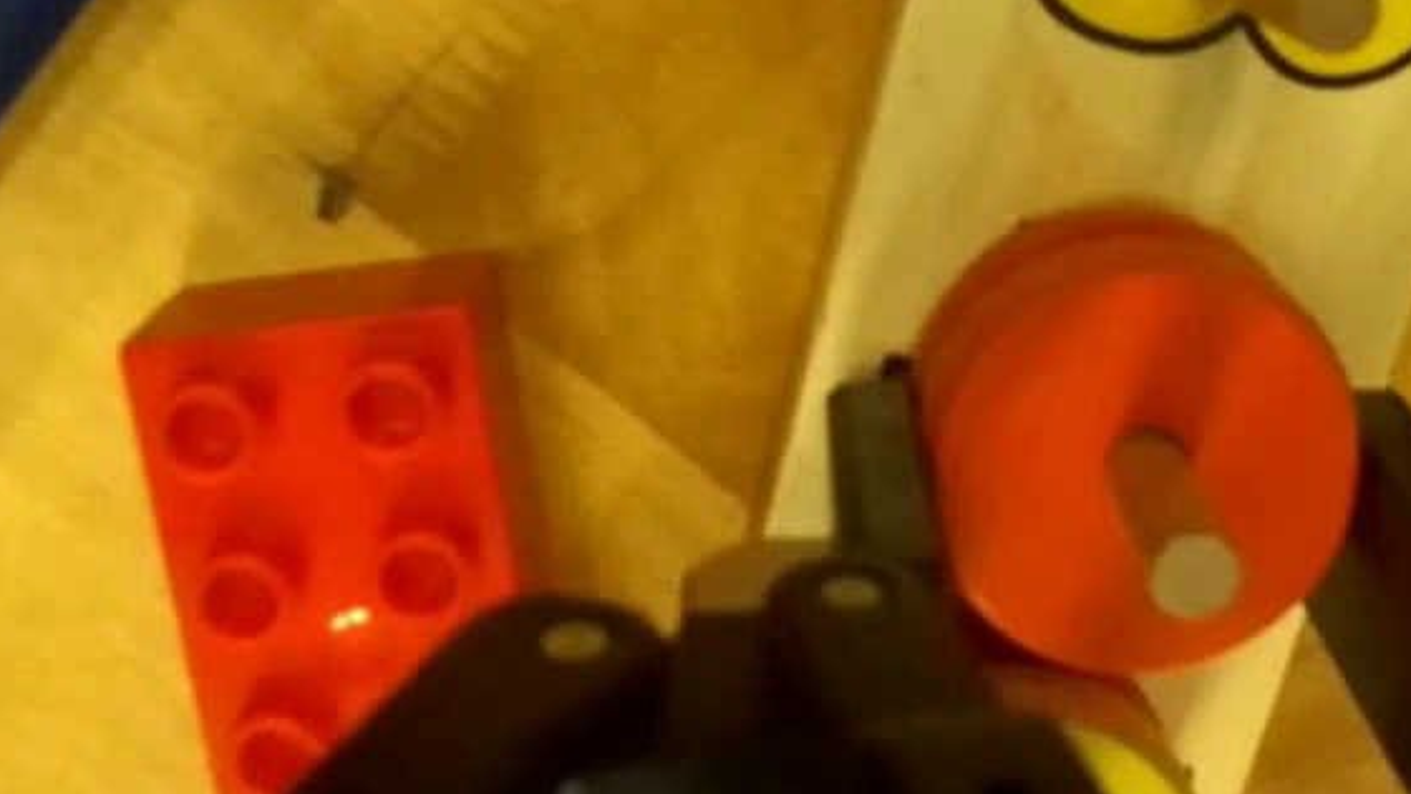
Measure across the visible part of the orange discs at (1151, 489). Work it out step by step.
True size ≈ 4.1 cm
Endpoints: (1098, 209), (1186, 669)
Size in the image = √((1186 − 1098)² + (669 − 209)²) = 468 px
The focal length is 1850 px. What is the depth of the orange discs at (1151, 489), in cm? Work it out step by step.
Distance = focal length × true size / size in the image = 1850 × 4.1 / 468 = 16.2 cm
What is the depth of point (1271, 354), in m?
0.154
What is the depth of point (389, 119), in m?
0.177
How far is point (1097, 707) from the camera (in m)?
0.161
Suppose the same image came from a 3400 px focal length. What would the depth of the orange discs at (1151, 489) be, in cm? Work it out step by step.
Distance = focal length × true size / size in the image = 3400 × 4.1 / 468 = 29.8 cm
